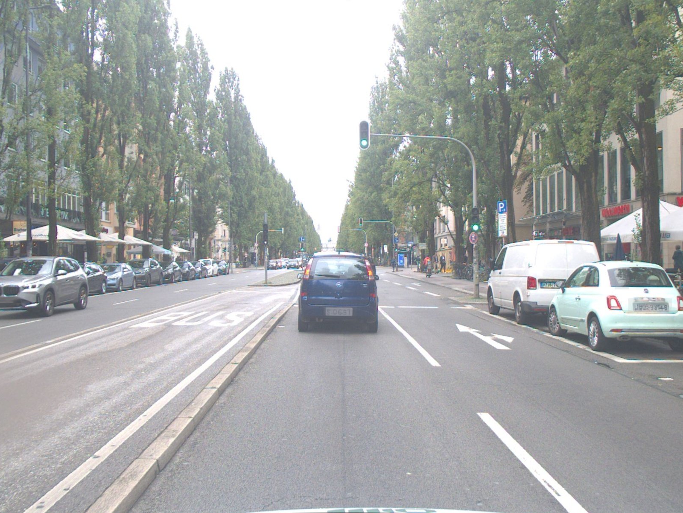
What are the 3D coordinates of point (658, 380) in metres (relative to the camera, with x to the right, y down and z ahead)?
(4.10, 1.52, 8.89)

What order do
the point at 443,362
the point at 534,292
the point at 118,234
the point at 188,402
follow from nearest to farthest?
the point at 188,402
the point at 443,362
the point at 534,292
the point at 118,234

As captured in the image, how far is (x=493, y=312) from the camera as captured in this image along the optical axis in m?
19.6

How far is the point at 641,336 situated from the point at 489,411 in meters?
6.33

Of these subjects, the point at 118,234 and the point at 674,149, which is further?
the point at 118,234

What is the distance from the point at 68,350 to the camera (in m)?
10.8

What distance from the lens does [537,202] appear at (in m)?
56.8

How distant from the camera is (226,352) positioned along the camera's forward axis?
33.7 ft

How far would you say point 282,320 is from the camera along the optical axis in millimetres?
16726

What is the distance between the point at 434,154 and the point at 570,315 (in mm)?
33927

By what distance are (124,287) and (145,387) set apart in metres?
29.8

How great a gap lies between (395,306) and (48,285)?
10297 millimetres

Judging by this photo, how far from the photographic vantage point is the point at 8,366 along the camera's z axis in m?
9.16

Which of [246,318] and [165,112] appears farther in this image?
[165,112]

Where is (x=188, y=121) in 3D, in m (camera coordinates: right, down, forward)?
(-15.96, -13.37, 71.83)

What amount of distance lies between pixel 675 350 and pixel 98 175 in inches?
1651

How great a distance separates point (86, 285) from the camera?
73.0 ft

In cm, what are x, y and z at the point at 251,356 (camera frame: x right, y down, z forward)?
(-133, 141, 1026)

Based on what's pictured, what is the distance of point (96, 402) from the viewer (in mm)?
6739

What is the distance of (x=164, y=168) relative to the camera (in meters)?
61.7

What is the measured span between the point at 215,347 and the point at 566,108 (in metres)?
18.9

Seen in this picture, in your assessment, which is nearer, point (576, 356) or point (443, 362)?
point (443, 362)

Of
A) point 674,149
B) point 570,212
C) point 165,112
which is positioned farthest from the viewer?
point 165,112
